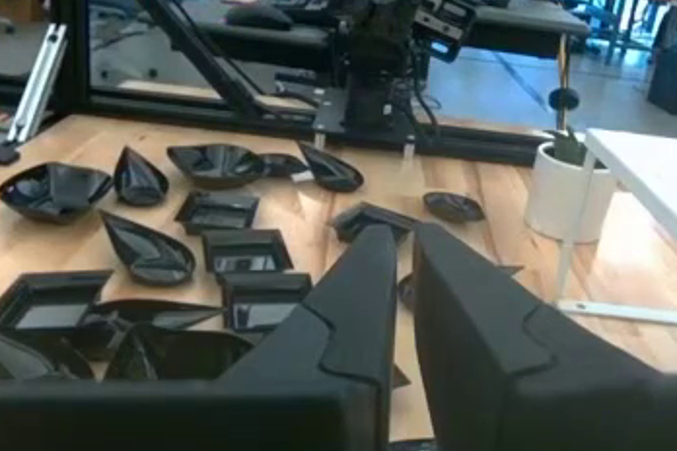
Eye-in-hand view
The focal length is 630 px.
The dark plate seen at (160, 261) — real length in centimeters? I'd put the dark plate seen at (160, 261) at 6.6 cm.
